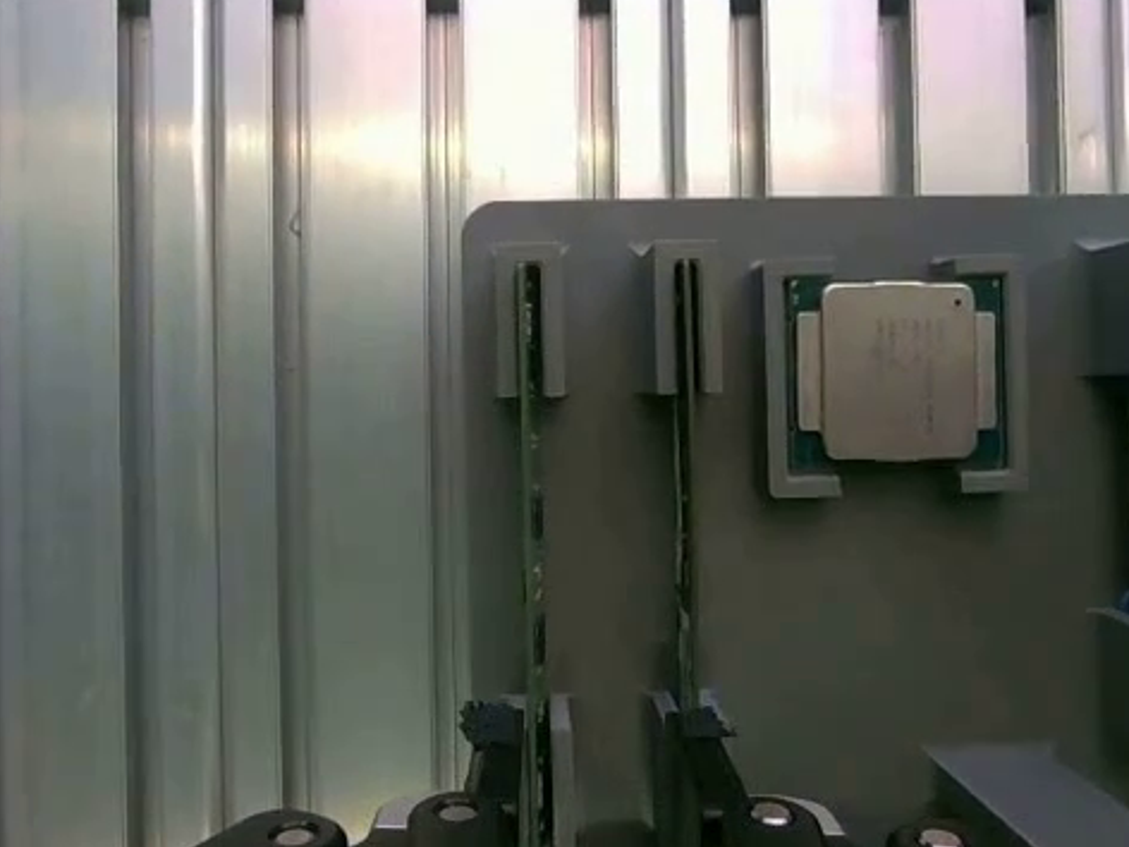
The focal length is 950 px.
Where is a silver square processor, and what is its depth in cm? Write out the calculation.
Position in the image: (898, 350)
Opposite edges: (800, 372), (977, 372)
Size in pixels = 977 - 800 = 177 px
True size ≈ 4.3 cm
Distance = focal length * true size / size in pixels = 950 * 4.3 / 177 = 23.1 cm
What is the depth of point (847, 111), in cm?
24.8
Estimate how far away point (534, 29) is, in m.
0.25
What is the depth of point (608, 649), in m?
0.24
